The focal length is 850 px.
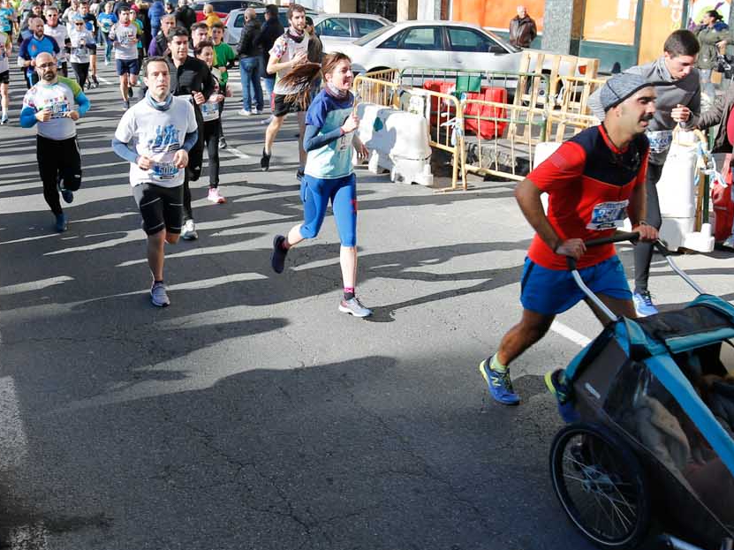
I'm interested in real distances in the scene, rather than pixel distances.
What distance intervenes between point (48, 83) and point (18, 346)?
2.98m

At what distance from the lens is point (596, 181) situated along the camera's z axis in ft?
14.7

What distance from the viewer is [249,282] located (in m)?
6.66

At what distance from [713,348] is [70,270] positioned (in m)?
4.88

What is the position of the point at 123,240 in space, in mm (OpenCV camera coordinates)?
(-2269, -320, 7581)

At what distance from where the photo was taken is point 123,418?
4573 millimetres

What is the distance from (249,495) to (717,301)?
2204mm

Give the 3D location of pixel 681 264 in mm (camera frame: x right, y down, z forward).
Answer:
(2586, -132, 7750)

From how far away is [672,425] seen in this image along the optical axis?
3489 mm

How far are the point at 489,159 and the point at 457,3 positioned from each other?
15162 mm

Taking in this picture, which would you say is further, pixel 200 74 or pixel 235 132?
pixel 235 132

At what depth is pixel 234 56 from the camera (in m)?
17.7

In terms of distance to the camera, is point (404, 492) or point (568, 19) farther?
point (568, 19)

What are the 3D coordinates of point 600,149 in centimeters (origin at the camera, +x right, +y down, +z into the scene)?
(113, -65, 446)

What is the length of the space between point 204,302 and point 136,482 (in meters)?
2.34

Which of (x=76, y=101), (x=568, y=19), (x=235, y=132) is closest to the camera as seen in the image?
(x=76, y=101)

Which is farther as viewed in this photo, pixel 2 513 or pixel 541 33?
pixel 541 33

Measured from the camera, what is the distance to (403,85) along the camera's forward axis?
1226cm

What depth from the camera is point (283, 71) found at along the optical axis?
8236mm

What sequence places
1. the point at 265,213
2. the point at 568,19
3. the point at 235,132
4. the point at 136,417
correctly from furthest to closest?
the point at 568,19 > the point at 235,132 > the point at 265,213 > the point at 136,417

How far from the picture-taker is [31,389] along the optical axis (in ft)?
15.8

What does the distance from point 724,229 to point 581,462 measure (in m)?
4.90

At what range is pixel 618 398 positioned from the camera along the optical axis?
3.72m
